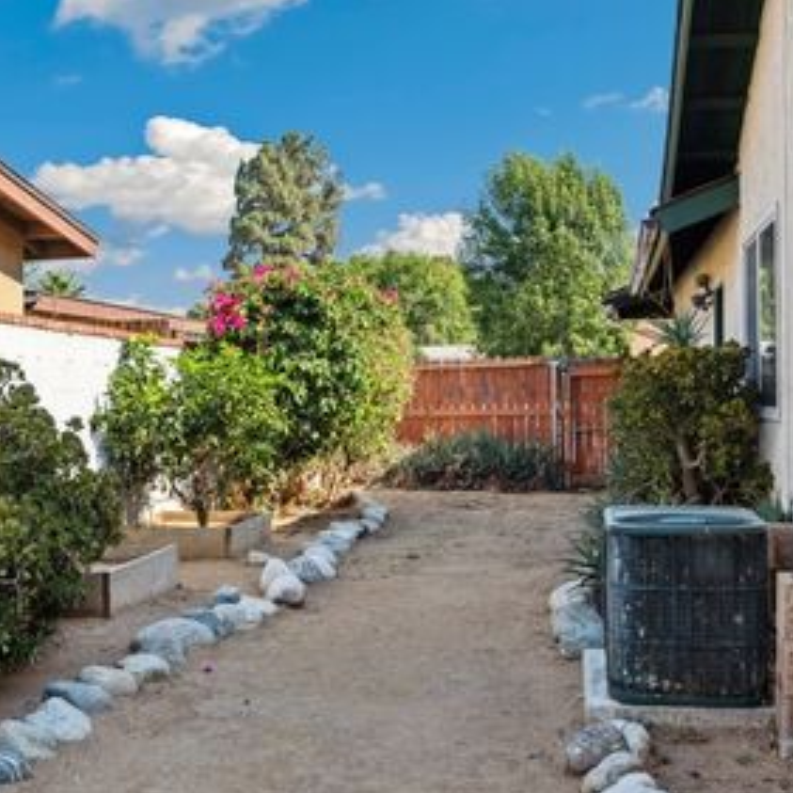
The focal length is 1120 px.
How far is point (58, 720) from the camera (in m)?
5.305
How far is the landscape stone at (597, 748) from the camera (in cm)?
466.8
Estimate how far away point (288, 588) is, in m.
8.367
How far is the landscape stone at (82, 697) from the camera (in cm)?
574.2
